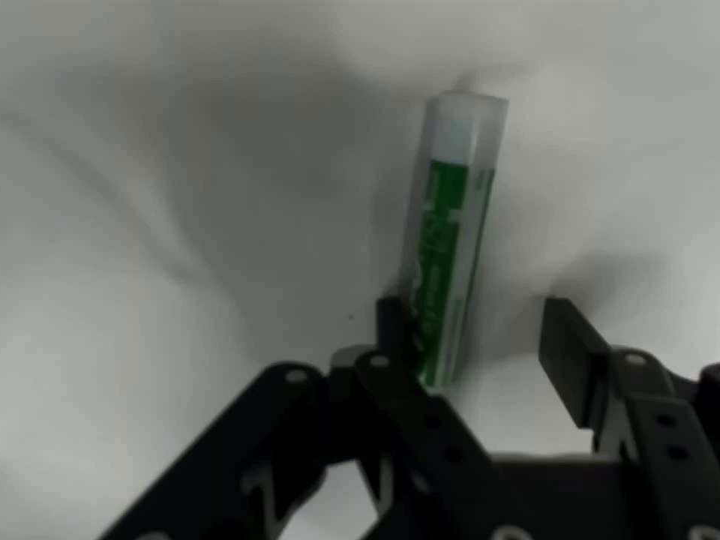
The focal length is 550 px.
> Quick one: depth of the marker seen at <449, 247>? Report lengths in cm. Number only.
14
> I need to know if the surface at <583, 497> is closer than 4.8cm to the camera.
Nope
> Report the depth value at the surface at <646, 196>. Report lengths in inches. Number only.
6
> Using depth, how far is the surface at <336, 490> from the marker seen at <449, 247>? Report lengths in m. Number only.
0.09
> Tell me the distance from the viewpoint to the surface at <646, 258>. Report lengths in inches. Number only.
6
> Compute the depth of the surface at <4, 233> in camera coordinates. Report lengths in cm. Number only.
15
